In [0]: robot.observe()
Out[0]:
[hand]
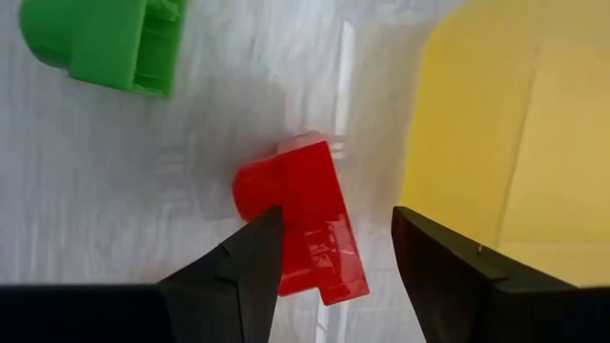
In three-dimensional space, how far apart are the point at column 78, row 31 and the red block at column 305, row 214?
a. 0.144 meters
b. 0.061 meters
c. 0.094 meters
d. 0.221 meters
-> c. 0.094 meters
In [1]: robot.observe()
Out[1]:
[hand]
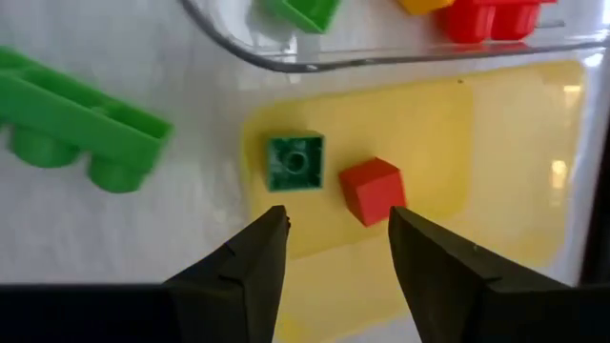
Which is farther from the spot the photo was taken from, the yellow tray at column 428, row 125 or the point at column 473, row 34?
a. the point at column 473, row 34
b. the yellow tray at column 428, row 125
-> b. the yellow tray at column 428, row 125
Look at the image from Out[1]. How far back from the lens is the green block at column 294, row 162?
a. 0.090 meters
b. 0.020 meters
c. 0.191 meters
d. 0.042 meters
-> c. 0.191 meters
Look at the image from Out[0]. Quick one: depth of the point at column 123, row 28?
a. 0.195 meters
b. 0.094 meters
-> b. 0.094 meters
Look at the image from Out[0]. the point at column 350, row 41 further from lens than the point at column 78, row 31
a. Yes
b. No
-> a. Yes
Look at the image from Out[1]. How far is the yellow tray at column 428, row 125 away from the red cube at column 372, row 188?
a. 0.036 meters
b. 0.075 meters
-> b. 0.075 meters
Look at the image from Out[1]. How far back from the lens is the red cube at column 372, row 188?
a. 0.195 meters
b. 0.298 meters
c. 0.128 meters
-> a. 0.195 meters
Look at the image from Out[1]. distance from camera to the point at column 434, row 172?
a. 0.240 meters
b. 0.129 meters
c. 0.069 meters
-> a. 0.240 meters
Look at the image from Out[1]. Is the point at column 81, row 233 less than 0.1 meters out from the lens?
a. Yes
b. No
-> b. No
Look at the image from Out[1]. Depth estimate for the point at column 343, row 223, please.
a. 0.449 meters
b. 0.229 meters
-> b. 0.229 meters
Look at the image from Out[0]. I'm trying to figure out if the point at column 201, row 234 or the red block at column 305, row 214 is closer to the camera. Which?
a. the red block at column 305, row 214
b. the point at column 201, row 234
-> a. the red block at column 305, row 214
